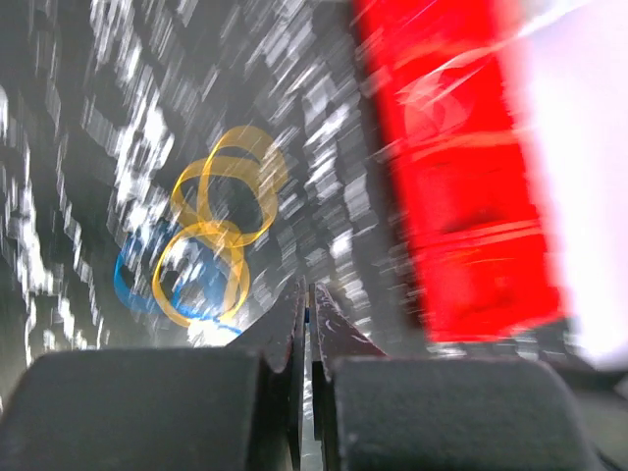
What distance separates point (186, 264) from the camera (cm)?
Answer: 40.5
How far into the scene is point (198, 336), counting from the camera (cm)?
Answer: 40.2
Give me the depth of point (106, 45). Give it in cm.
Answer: 39.9
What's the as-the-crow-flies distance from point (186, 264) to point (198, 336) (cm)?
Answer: 7.7
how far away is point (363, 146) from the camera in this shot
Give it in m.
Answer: 0.499
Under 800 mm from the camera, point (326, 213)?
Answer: Yes.
